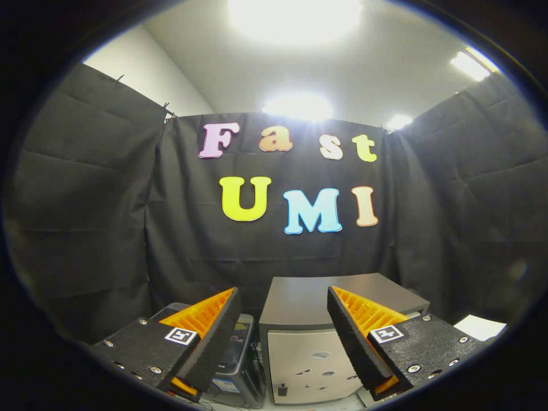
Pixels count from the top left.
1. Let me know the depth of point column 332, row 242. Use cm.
106.8 cm
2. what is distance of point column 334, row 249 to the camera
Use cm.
105.7 cm
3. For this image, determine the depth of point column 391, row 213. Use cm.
105.7 cm
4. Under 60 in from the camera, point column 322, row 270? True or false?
True
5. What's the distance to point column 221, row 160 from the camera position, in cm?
120.0 cm
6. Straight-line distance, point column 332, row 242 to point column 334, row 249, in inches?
2.0 in
